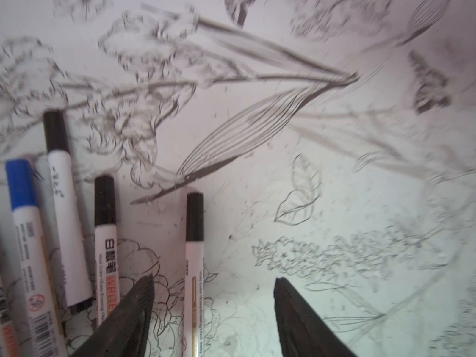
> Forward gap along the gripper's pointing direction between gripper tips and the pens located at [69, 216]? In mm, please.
Still 50 mm.
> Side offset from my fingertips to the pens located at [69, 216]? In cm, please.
It comes to 9.7 cm left.
